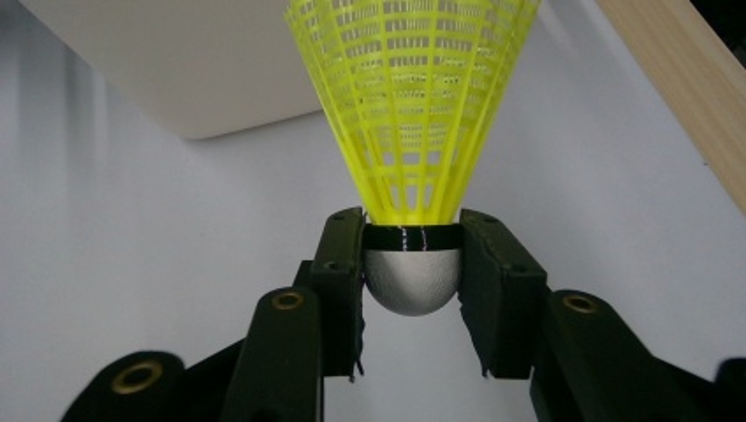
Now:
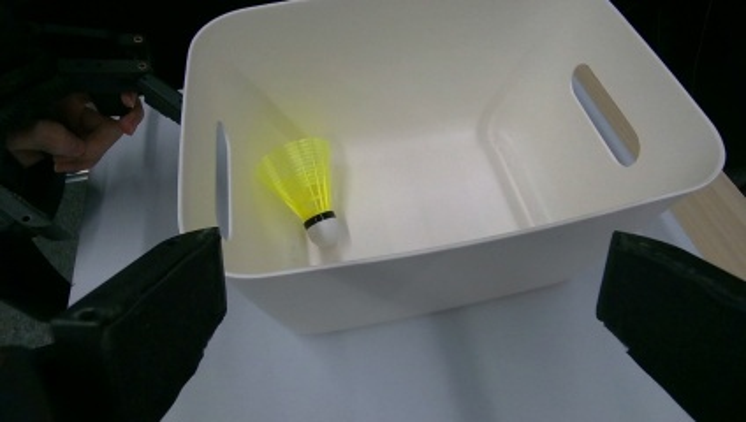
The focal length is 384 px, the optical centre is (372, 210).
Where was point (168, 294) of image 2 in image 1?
on the gripper
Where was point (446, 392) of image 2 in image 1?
[343, 187]
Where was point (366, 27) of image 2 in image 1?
out of view
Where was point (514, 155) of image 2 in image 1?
out of view
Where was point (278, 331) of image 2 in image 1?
[169, 146]
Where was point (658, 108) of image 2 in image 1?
out of view
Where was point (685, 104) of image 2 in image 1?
out of view
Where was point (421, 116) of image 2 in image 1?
out of view
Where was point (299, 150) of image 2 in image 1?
out of view
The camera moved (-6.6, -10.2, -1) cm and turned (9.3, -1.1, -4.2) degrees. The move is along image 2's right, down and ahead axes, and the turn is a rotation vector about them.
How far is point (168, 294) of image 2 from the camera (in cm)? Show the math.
Same point in image 1: it moves with the camera, so can't triangulate
Depth by eye ≈ 6.4 cm
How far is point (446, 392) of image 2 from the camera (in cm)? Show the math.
Same point in image 1: (343, 187)
Lens distortion: small
Without the rotation = (343, 187) rotated by (-9.3, 1.1, 4.2) degrees = (350, 248)
Shift in y = 248 - 392 = -144 px
Pixels from centre = 248 - 210 = 38 px
Depth = (focal length · move down - pixels from centre · move ahead) / shift = (384 · (-10.2) - 38 · (-1)) / (-144) = (-3916.8 - (-38)) / (-144) = -3878.8 / (-144) = 26.9 cm
